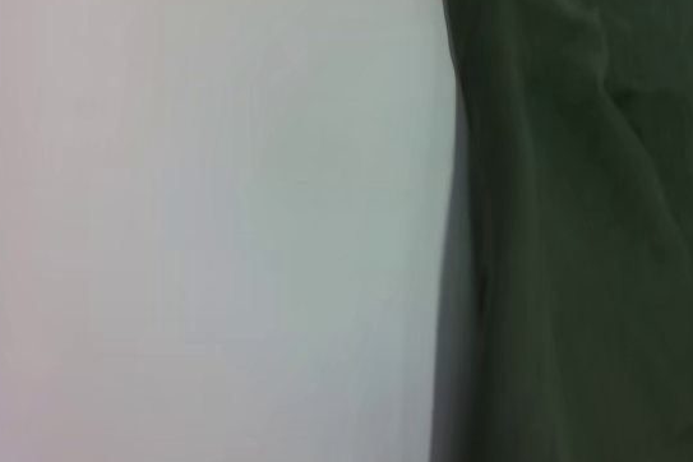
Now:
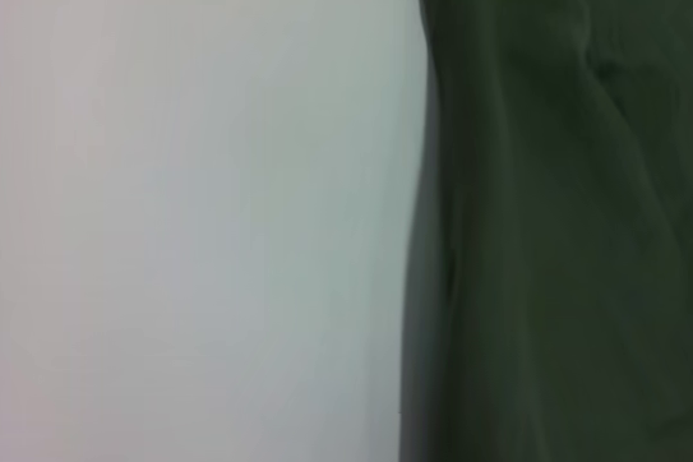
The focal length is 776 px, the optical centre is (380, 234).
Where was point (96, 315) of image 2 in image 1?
[171, 327]
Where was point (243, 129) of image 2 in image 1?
[294, 157]
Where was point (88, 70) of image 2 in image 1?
[161, 106]
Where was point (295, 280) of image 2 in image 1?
[342, 295]
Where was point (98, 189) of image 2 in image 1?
[171, 213]
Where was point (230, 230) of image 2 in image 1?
[284, 249]
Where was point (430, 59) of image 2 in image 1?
[461, 89]
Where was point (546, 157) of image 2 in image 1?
[569, 179]
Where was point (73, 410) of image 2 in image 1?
[153, 411]
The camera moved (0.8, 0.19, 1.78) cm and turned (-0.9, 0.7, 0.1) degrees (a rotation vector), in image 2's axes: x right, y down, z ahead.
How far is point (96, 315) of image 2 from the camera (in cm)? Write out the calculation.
In image 1: (171, 327)
Lens distortion: small
Without the rotation = (171, 327) rotated by (0.9, -0.7, -0.1) degrees = (161, 315)
Shift in x = 161 - 96 = 65 px
Pixels from centre = 161 - 380 = -219 px
Depth = (focal length × move right - pixels from centre × move ahead) / shift = (776 × 0.8 - (-219) × 1.78) / 65 = (620.8 - (-389.82)) / 65 = 1010.62 / 65 = 15.5 cm
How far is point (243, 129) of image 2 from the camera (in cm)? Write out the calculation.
In image 1: (294, 157)
Lens distortion: small
Without the rotation = (294, 157) rotated by (0.9, -0.7, -0.1) degrees = (284, 145)
Shift in x = 284 - 243 = 41 px
Pixels from centre = 284 - 380 = -96 px
Depth = (focal length × move right - pixels from centre × move ahead) / shift = (776 × 0.8 - (-96) × 1.78) / 41 = (620.8 - (-170.88)) / 41 = 791.68 / 41 = 19.3 cm
